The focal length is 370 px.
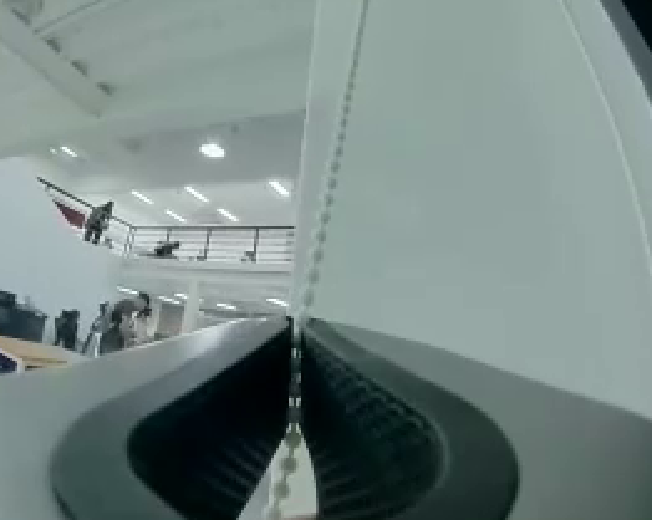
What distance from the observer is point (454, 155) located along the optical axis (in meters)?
0.20

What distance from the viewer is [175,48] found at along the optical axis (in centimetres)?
157.9

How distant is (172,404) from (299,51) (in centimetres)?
180.8

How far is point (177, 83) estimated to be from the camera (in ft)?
5.92

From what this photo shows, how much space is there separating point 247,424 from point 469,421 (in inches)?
2.13

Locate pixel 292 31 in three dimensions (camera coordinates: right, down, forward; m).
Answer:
(-0.147, -1.009, 1.452)

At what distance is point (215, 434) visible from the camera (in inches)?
3.36

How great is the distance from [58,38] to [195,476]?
7.564 ft

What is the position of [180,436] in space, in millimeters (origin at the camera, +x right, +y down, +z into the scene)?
(-29, 37, 75)

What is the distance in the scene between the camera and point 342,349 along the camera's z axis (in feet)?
0.32

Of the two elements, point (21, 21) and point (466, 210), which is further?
point (21, 21)

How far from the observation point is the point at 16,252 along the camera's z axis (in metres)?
3.69

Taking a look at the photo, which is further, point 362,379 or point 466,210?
point 466,210

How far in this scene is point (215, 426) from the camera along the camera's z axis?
8.5 cm

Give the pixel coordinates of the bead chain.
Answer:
(339, 115)

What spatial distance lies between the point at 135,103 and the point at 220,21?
2.650ft

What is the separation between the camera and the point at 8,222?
355.9 centimetres
